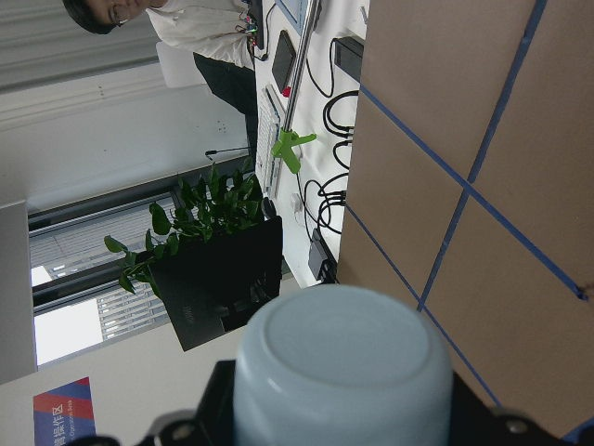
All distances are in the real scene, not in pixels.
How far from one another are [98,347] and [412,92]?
2605 millimetres

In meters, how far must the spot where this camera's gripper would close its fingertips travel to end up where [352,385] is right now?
0.07

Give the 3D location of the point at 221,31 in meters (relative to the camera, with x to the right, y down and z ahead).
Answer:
(-0.261, -0.646, 1.452)

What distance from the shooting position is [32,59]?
2993 millimetres

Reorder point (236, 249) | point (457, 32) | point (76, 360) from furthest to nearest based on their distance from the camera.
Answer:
point (76, 360) → point (236, 249) → point (457, 32)

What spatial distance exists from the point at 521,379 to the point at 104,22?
138.2 cm

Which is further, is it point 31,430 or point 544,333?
point 31,430

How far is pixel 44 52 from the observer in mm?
2990

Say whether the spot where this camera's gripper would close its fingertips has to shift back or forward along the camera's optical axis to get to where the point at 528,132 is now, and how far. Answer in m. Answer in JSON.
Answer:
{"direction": "forward", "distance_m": 0.229}

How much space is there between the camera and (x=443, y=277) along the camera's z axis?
58.7cm

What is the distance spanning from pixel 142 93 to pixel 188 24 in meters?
2.24

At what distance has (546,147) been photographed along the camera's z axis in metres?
0.38

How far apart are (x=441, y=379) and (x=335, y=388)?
28 millimetres

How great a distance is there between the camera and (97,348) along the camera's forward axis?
2.55 metres

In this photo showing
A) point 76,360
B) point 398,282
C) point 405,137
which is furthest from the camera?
point 76,360

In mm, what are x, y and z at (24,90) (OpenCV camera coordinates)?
(-1971, -951, 3084)

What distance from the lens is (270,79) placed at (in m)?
1.19

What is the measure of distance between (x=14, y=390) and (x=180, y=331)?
1.86 m

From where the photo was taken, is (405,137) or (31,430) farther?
(31,430)

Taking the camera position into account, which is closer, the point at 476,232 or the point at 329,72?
the point at 476,232

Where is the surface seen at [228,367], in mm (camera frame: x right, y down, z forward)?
(-24, 49, 145)

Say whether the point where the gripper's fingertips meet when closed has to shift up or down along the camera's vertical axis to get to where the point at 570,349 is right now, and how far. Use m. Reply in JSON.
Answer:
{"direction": "down", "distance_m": 0.067}

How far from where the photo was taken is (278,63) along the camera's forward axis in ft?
3.51

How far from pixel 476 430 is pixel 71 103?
147.47 inches

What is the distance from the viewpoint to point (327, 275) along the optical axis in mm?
1175

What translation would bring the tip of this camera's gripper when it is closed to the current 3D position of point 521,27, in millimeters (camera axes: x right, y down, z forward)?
(176, -223, 203)

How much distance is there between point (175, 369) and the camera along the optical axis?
2455 mm
